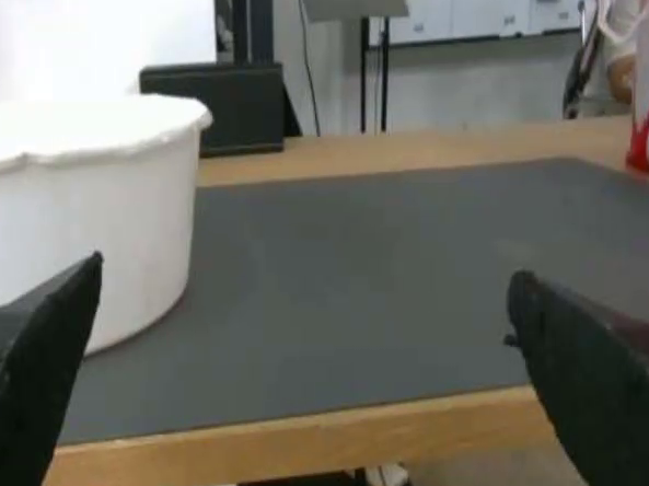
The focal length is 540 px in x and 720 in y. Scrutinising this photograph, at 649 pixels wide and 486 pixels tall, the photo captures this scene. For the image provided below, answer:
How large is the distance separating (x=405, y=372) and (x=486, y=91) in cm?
331.3

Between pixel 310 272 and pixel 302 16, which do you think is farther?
pixel 302 16

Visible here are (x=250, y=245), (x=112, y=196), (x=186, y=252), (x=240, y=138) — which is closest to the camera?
(x=112, y=196)

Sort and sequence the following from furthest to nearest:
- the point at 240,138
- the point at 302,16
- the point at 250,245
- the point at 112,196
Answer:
1. the point at 302,16
2. the point at 240,138
3. the point at 250,245
4. the point at 112,196

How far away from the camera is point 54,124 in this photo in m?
0.422

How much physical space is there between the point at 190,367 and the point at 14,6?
694mm

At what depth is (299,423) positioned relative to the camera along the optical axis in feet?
0.880

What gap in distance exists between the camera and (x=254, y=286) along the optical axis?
0.389 meters

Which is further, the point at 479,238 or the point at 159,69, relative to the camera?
the point at 159,69

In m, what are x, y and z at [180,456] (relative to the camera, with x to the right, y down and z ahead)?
(-0.073, 0.081, 0.258)

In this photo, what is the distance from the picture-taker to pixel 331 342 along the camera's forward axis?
0.326 meters

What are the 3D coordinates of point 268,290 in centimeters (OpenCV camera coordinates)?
(-4.1, 2.6, 38.2)

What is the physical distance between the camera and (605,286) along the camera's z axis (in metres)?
0.387

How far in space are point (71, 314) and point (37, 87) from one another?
32.27 inches

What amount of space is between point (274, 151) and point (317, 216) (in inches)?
11.04

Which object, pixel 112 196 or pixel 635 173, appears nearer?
pixel 112 196

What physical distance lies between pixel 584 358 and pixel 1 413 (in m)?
0.106

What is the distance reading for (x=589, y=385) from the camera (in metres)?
0.104

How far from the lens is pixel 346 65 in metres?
3.167

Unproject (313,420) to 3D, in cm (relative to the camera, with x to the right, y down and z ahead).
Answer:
(-0.6, 6.8, 27.0)

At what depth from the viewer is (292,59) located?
10.076ft

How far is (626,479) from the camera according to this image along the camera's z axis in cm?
9.5

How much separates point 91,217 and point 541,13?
3357mm
